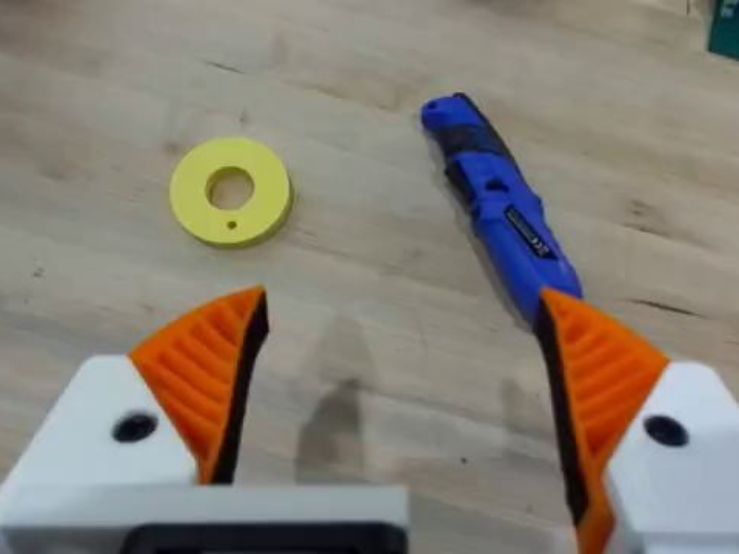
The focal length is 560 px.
How much greater is the camera distance to the spot at (388, 114) than to the spot at (397, 456)? Reply in plain English. Approximately 0.076 metres.
The blue cylindrical screwdriver @ (498, 208) closer than 0.8 metres to the lens? yes
State how much farther from the camera the spot at (34, 42) is than the spot at (300, 468). Reply in plain English. About 0.087 metres further away.
Work out how far the spot at (45, 263) is from the camera's viewpoint. Reply in plain English. Its depth is about 0.425 metres.
Say the depth of the spot at (344, 197). Reply in plain English. Roughly 0.449 metres.
